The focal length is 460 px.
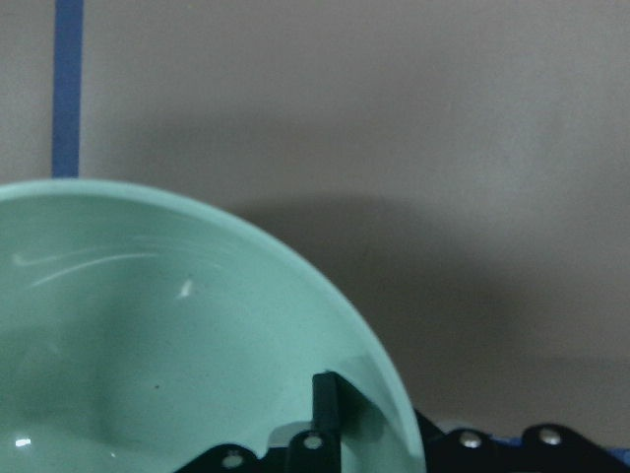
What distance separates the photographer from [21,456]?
0.177 metres

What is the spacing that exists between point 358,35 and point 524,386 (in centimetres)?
15.1

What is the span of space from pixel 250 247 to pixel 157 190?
4.3 centimetres

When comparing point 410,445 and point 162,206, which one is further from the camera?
point 162,206

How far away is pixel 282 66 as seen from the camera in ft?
0.561

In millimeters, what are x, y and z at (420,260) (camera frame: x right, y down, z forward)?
(41, 9, 181)

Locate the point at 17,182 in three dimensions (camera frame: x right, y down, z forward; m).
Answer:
(-0.121, -0.022, 0.184)

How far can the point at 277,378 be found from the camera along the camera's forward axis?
7.21 inches

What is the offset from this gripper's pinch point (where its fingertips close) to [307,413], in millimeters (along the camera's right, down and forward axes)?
(-16, 12, 20)

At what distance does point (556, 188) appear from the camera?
6.87 inches

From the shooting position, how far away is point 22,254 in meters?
0.163

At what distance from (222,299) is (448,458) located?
10.7 cm

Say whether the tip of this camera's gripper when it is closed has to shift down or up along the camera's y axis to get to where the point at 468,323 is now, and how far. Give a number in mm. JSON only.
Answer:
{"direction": "up", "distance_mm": 23}

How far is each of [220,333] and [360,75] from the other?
115mm

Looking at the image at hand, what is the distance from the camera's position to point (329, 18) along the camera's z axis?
16.8 centimetres

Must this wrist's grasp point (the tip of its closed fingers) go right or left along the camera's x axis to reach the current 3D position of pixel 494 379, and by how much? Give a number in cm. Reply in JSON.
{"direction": "right", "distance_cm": 5.9}

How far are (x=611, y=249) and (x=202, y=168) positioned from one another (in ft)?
0.533

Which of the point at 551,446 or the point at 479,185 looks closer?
the point at 551,446

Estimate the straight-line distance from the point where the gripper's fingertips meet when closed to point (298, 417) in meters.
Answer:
0.032

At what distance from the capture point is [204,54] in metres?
0.172

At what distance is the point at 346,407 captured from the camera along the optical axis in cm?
14.7

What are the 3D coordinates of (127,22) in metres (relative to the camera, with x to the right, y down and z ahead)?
(-0.071, -0.081, 0.170)

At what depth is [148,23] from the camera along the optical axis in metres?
0.170

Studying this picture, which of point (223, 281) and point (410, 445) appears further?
point (223, 281)

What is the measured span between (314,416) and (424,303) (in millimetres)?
74
